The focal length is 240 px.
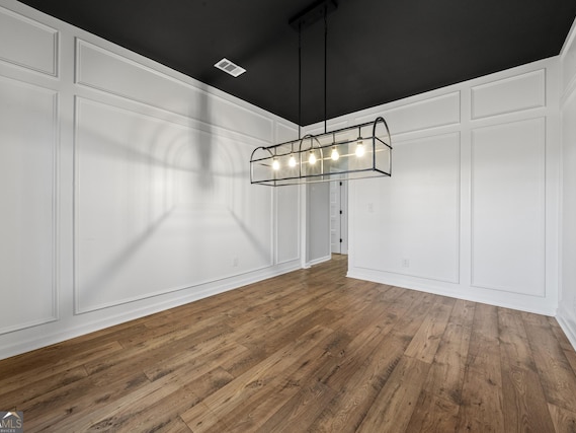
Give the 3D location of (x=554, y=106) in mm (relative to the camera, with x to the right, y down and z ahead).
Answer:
(3008, -1235, 2847)

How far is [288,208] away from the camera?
15.5 feet

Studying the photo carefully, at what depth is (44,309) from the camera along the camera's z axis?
6.86 feet

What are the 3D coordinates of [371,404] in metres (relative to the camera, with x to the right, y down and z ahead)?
(0.51, 1.16, 1.53)

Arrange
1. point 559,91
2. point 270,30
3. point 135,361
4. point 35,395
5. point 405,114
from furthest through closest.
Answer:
1. point 405,114
2. point 559,91
3. point 270,30
4. point 135,361
5. point 35,395

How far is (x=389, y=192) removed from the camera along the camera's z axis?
4.02 meters

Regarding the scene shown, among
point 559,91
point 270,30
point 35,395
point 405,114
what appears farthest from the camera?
point 405,114

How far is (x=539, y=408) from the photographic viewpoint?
1510 millimetres

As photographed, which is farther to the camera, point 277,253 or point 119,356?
point 277,253

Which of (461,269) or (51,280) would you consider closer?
(51,280)

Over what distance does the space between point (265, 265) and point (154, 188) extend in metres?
2.20

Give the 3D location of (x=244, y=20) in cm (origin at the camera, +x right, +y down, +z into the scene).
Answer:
(-40, -178, 223)

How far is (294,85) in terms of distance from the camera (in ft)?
11.2

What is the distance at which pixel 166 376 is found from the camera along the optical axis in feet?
5.73

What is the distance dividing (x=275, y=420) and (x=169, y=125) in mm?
3064

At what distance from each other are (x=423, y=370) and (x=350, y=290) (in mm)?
1830

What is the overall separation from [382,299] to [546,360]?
5.05ft

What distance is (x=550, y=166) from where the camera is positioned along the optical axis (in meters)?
2.84

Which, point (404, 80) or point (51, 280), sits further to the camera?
point (404, 80)

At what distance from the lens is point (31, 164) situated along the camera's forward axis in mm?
2026

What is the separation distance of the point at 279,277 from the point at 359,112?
3229mm

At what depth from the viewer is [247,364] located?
190cm

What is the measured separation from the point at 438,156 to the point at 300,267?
10.1ft
